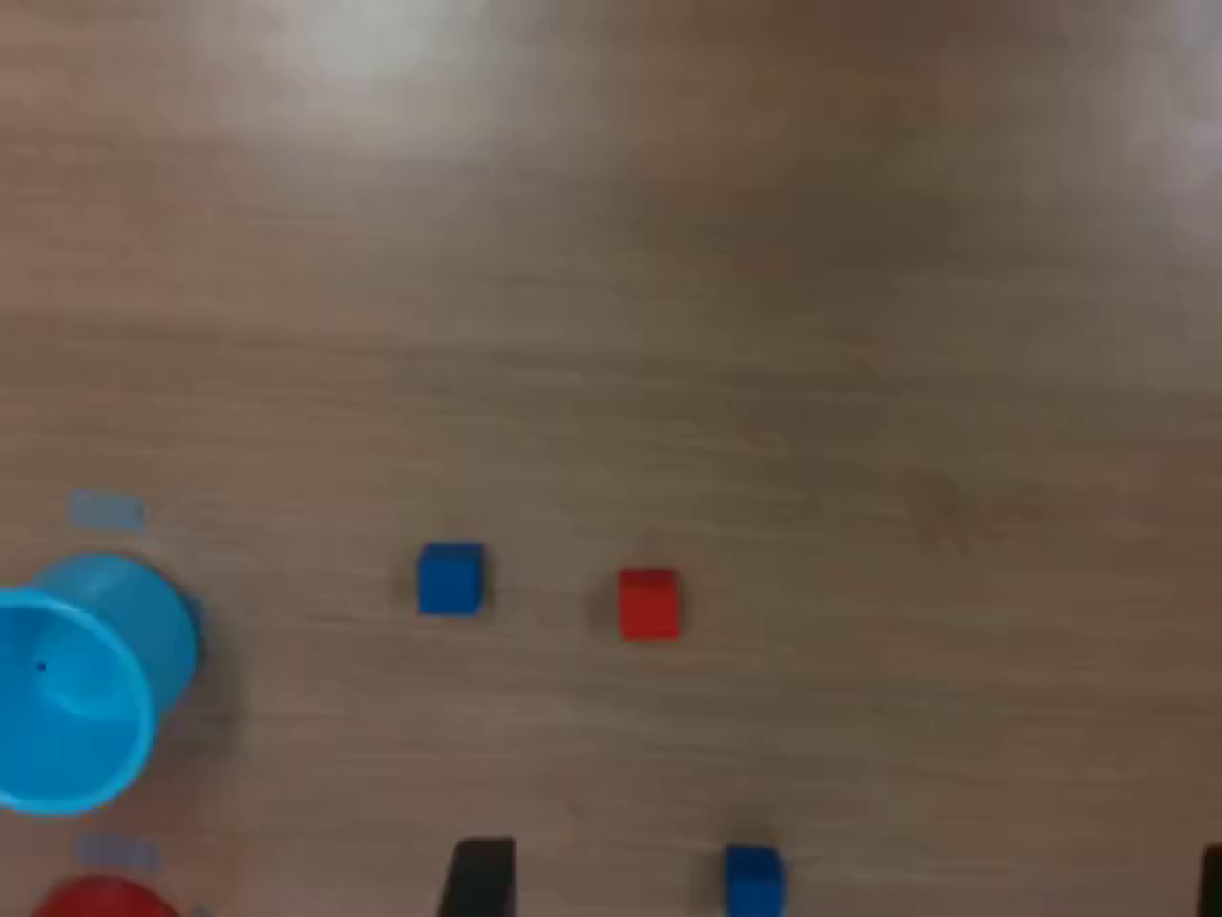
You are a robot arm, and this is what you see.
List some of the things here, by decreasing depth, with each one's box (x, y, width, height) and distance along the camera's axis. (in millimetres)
- blue cup: [0, 554, 199, 262], 549 mm
- red cube: [619, 569, 61, 73], 512 mm
- blue cube: [416, 543, 67, 74], 509 mm

